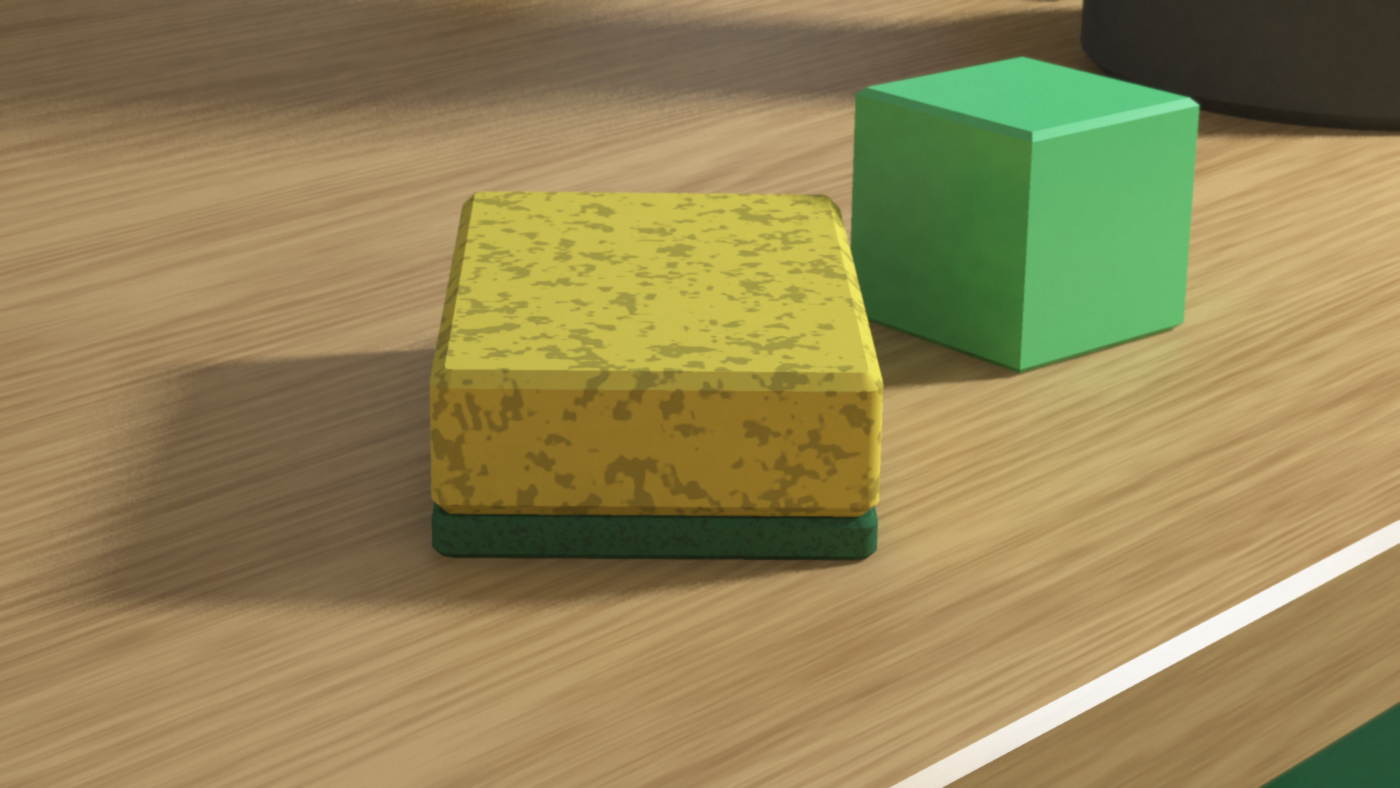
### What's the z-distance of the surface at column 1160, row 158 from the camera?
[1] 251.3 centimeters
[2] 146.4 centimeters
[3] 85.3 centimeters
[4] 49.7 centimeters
4

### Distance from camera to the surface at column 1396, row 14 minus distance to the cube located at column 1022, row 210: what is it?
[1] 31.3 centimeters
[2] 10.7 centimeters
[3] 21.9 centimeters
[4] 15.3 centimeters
4

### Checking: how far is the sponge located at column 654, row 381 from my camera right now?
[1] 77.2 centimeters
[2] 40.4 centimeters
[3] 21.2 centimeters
2

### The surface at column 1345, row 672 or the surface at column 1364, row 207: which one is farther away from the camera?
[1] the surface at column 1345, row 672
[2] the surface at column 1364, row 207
2

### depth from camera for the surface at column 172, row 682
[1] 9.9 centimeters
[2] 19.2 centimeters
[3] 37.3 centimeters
3

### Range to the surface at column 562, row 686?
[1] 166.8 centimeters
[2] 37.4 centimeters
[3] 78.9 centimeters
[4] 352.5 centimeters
2

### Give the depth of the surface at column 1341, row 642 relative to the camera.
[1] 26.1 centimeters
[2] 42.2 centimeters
2

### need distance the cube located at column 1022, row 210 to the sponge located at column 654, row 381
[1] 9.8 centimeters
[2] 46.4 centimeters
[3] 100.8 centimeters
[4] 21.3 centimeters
1

